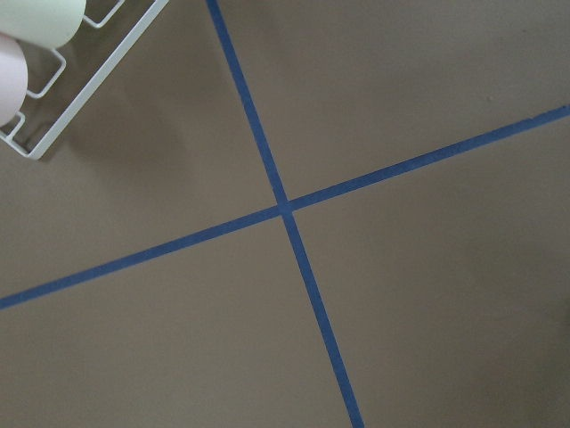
| Distance (the point at column 426, row 169, the point at column 272, row 139) (cm) | 14.1 |
| Distance (the point at column 285, row 306, the point at column 287, row 69) (cm) | 21.6 |
| Distance (the point at column 535, row 246, the point at column 560, row 25) (cm) | 20.1 |
| depth to the point at column 287, row 69 (cm) | 38.1 |
